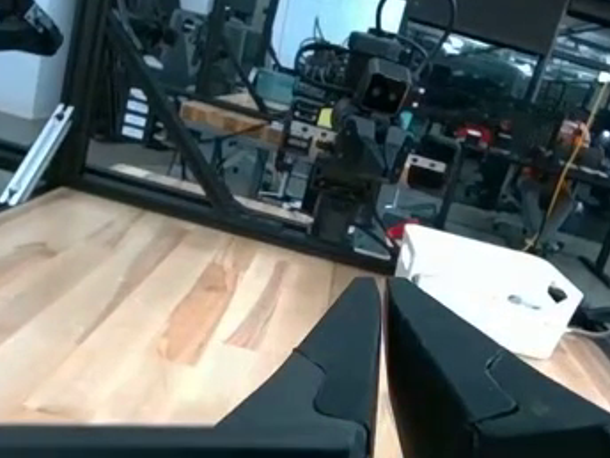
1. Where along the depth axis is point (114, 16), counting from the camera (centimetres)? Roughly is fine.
It's about 73 cm away.
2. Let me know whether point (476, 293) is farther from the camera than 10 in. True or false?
True.
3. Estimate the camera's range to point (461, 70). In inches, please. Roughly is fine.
It's 147 in away.
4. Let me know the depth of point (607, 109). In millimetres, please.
Around 3794 mm.
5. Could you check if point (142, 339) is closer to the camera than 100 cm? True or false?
True.
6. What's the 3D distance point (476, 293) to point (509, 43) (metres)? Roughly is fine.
Estimated: 3.50 m.
